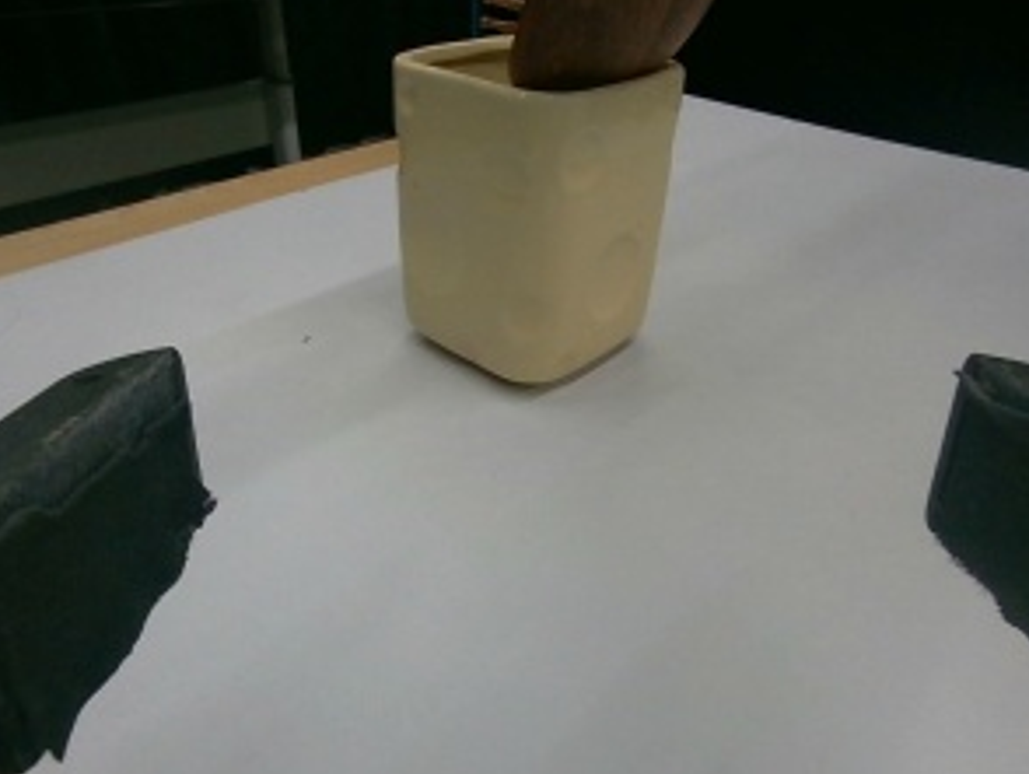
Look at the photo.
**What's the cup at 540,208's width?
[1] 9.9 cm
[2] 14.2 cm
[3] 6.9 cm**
1

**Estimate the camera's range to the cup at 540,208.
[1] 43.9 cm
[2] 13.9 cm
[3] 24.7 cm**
3

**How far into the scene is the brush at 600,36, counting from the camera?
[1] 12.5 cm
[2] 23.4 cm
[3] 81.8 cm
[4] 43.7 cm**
2

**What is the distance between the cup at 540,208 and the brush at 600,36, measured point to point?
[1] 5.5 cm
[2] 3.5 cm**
1

